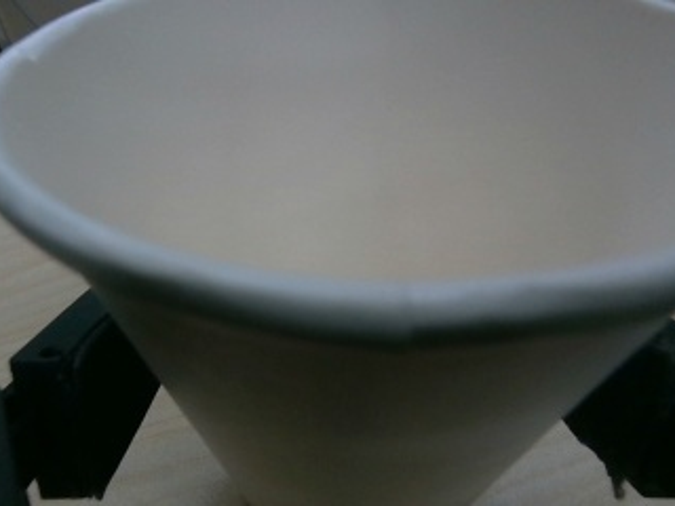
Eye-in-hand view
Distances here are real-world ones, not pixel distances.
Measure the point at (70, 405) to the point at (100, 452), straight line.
0.012 m
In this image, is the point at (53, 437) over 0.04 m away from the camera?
yes
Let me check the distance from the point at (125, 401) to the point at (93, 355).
0.014 m
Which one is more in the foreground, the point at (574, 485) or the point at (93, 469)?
the point at (93, 469)
